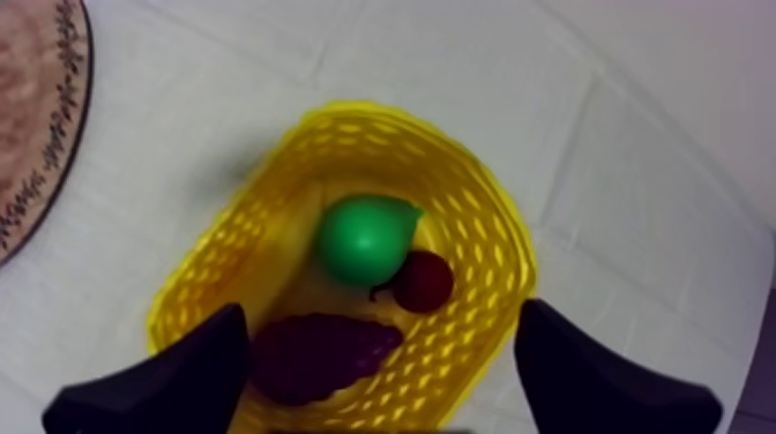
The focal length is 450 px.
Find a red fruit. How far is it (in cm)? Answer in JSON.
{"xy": [424, 282], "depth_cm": 31.1}
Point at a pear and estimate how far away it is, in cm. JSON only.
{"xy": [364, 237], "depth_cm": 27.8}
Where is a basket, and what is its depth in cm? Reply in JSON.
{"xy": [345, 114], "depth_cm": 23.4}
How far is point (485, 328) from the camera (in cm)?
28.3
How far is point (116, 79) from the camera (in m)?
0.285
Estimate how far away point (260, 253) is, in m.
0.290
